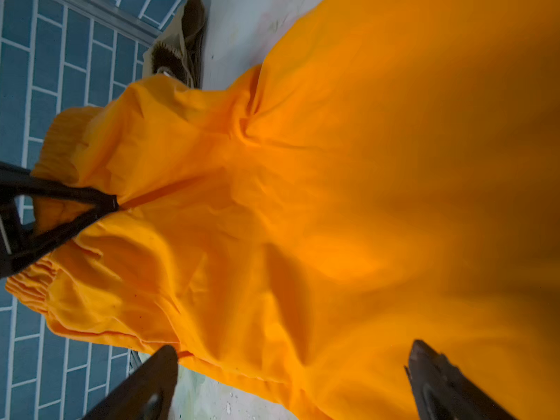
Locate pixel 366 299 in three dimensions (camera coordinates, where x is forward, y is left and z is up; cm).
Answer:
(14.9, -5.6, -5.4)

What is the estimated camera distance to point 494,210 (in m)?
0.11

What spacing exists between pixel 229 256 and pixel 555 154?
0.21 meters

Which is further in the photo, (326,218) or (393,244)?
(326,218)

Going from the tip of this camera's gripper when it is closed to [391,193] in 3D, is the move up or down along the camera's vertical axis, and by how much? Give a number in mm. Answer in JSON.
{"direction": "up", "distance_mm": 63}

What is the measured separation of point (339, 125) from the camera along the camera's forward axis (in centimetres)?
17.5

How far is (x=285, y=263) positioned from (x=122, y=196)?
5.74 inches

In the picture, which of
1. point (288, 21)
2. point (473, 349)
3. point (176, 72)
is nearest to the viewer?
point (473, 349)

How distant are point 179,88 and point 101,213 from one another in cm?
11.9

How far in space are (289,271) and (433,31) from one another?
17.2 centimetres

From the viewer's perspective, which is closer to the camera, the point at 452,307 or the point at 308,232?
the point at 452,307

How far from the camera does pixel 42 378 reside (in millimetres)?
511

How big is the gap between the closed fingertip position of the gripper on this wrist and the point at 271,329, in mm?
93

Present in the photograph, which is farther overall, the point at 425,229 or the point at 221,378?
the point at 221,378

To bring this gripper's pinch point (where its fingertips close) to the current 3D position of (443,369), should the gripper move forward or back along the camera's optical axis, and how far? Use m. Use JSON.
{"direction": "back", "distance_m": 0.020}

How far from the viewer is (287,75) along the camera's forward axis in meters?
0.20

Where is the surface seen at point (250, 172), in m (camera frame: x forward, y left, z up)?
(0.233, 0.028, 0.034)

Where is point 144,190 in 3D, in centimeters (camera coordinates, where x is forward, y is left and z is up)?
(20.7, 11.6, 1.5)

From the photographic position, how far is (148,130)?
0.660 ft

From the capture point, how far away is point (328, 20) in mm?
181

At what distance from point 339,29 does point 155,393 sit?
22.0cm

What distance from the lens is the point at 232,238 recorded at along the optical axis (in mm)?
215

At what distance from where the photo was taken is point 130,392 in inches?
2.72

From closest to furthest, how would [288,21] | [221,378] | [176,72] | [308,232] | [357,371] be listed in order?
[357,371] < [308,232] < [221,378] < [288,21] < [176,72]

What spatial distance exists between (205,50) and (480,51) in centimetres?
38.9

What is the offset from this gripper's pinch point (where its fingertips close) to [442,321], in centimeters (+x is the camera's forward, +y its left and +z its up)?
(2.8, -8.4, -0.2)

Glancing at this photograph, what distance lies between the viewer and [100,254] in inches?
7.61
